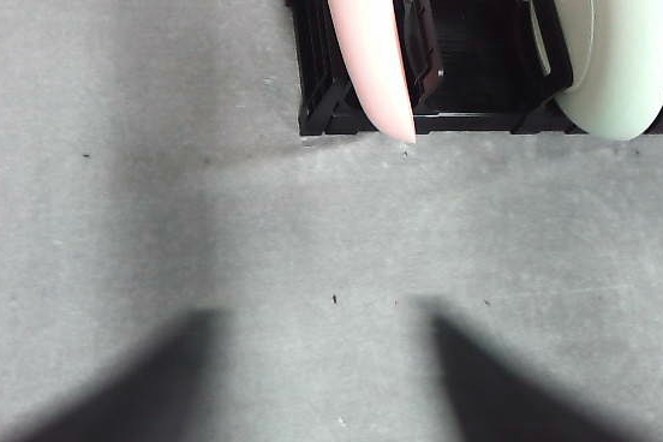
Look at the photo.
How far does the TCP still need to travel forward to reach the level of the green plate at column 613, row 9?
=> 203 millimetres
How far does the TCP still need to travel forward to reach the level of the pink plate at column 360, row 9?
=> 154 millimetres
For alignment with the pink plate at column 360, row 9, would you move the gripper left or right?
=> right
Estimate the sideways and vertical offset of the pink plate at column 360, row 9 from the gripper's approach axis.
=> right 17 millimetres / up 58 millimetres
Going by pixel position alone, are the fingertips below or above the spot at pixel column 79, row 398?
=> above
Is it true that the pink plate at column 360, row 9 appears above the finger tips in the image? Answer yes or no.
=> yes
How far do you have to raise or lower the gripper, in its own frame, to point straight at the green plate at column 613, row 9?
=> up 56 millimetres
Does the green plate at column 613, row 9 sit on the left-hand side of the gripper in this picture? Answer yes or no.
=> no
